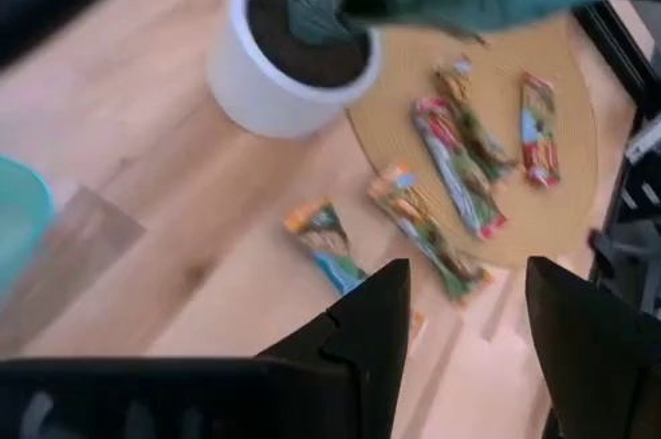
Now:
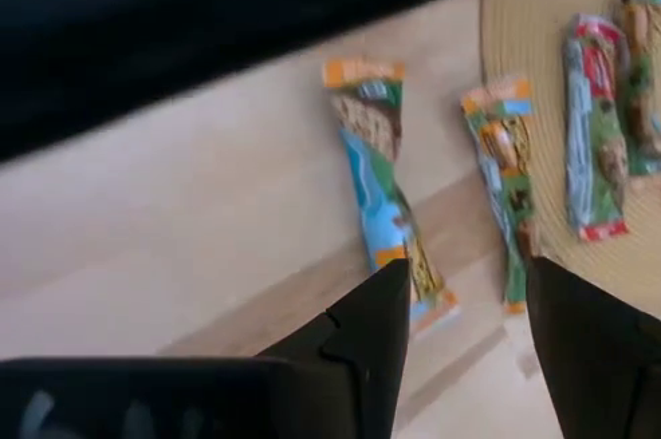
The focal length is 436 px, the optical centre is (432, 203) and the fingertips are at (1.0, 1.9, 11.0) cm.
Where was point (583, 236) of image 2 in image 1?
[481, 236]
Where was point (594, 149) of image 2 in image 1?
[462, 178]
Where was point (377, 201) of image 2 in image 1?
[351, 283]
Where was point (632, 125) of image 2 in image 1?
[478, 151]
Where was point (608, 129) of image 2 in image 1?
[464, 163]
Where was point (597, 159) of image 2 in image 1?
[467, 185]
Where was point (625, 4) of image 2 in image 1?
[440, 77]
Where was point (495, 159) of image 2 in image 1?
[406, 217]
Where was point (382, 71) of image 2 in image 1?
[318, 204]
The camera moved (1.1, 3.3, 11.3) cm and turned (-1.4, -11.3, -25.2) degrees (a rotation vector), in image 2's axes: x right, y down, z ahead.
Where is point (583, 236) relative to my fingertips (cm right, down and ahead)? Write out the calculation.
In image 1: (481, 236)
Lens distortion: small
Without the rotation = (481, 236) rotated by (1.4, 11.3, 25.2) degrees = (551, 264)
Disparity in x = 551 - 583 = -32 px
Pixels from centre = 551 - 432 = 119 px
Depth = (focal length * move right - pixels from centre * move ahead) / disparity = (436 * 1.1 - 119 * 11.3) / (-32) = (479.6 - 1344.7) / (-32) = -865.1 / (-32) = 27.0 cm
Right of the camera = (x - centre x) * depth / focal length = (583 - 432) * 27.0 / 436 = 9.4 cm
Down from the camera = (y - centre y) * depth / focal length = (236 - 203) * 27.0 / 436 = 2.0 cm
From the fingertips = (right, down, depth) - fingertips = (9.4, 2.0, 27.0) - (1.0, 1.9, 11.0) = (8.4, 0.1, 16.0) cm
Between the fingers? no
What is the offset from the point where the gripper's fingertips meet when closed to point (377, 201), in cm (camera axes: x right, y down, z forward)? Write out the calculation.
In image 1: (351, 283)
Lens distortion: small
Without the rotation = (351, 283) rotated by (1.4, 11.3, 25.2) degrees = (412, 248)
Disparity in y = 248 - 201 = 47 px
Pixels from centre = 248 - 203 = 45 px
Depth = (focal length * move down - pixels from centre * move ahead) / disparity = (436 * 3.3 - 45 * 11.3) / 47 = (1438.8 - 508.5) / 47 = 930.3 / 47 = 19.8 cm
Right of the camera = (x - centre x) * depth / focal length = (377 - 432) * 19.8 / 436 = -2.5 cm
Down from the camera = (y - centre y) * depth / focal length = (201 - 203) * 19.8 / 436 = -0.1 cm
From the fingertips = (right, down, depth) - fingertips = (-2.5, -0.1, 19.8) - (1.0, 1.9, 11.0) = (-3.5, -2.0, 8.8) cm
Between the fingers? no
